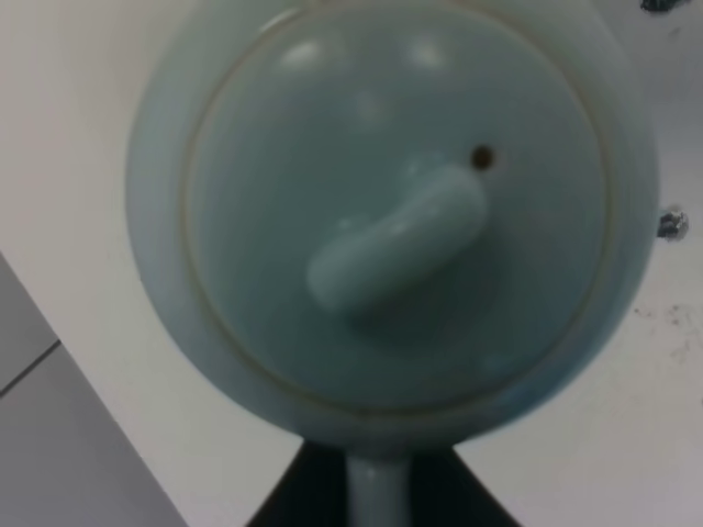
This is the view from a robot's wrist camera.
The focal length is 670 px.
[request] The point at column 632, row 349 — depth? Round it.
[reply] Maybe 0.22 metres.
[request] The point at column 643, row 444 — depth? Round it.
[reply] Maybe 0.25 metres.
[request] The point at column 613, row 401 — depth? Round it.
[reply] Maybe 0.24 metres.
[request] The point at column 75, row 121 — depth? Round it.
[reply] Maybe 0.25 metres.
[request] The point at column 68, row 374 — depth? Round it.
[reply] Maybe 0.47 metres.
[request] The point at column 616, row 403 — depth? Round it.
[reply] Maybe 0.24 metres.
